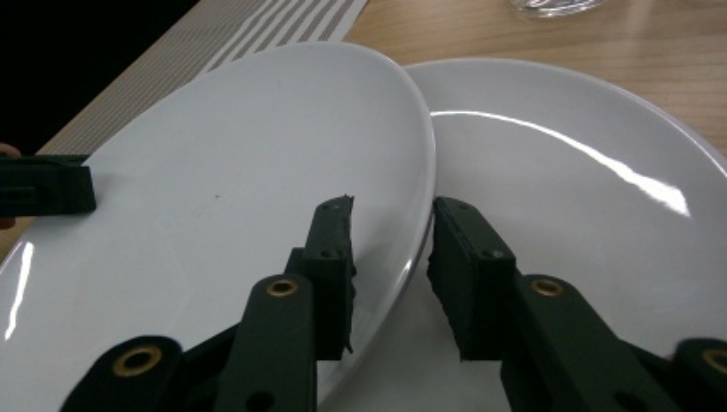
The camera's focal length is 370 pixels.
Query: Give me the range from the camera to pixel [156, 182].
Result: about 19.9 cm
Query: Is pixel [405, 275] at less than 10 cm from the camera? True or false?
Result: true
Query: At what distance from the camera does pixel [251, 162] appear?
Result: about 19.0 cm
Query: Give me the direct distance from pixel [405, 275] to pixel [156, 182].
Result: about 16.7 cm
Query: What's the 3D distance pixel [678, 24] to pixel [251, 162]?
Result: about 20.5 cm
Query: Looking at this photo, what's the depth of pixel [554, 311]?
Result: about 6.1 cm
